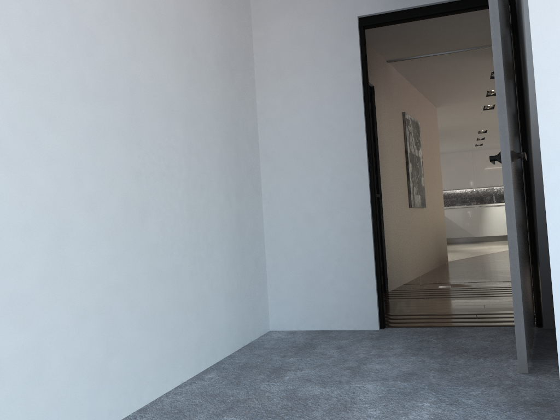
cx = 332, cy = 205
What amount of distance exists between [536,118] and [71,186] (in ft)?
6.38

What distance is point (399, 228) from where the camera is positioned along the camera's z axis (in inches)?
210

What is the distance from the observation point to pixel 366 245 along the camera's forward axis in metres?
3.18

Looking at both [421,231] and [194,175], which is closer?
[194,175]

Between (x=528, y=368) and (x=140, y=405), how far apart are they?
1.66m

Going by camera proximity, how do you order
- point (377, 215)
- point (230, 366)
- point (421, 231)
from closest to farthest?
point (230, 366) < point (377, 215) < point (421, 231)

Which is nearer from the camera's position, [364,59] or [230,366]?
[230,366]

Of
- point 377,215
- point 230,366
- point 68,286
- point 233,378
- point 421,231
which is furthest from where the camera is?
point 421,231

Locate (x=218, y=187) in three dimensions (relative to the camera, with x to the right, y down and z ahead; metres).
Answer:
(-0.66, -0.10, 2.77)

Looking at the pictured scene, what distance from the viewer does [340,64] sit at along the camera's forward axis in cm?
326

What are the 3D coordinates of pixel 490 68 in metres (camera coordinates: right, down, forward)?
(1.93, -1.68, 5.89)

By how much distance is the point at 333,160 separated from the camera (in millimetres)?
3254

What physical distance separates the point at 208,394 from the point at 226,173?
4.22 feet

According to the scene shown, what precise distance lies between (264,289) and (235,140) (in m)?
1.03

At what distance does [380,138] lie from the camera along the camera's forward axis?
16.3ft

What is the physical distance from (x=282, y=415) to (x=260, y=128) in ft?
6.89

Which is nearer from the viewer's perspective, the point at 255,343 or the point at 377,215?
the point at 255,343

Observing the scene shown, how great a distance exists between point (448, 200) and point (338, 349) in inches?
453

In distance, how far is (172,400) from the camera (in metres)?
2.06

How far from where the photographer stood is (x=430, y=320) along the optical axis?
3.35 meters

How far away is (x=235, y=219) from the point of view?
2959 millimetres

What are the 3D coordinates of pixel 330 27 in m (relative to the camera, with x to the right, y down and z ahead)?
(-0.01, -1.21, 3.28)

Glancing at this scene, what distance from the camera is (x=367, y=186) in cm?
319
